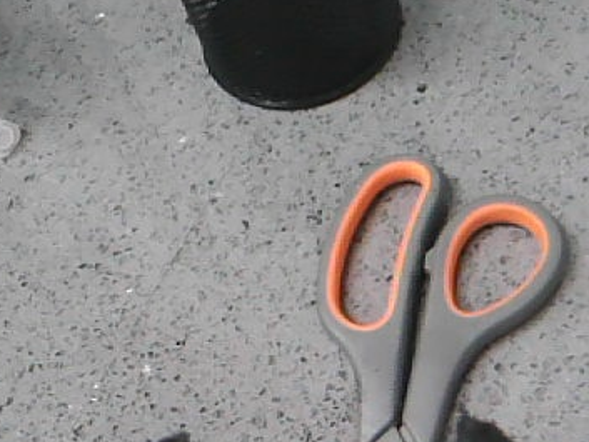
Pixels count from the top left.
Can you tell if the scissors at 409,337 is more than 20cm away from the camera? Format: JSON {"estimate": true}
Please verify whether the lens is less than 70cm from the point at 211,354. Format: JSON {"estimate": true}
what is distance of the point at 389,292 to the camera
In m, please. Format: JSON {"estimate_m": 0.274}
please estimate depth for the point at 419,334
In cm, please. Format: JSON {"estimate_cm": 25.6}
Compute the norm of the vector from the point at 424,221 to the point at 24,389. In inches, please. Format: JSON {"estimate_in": 5.8}
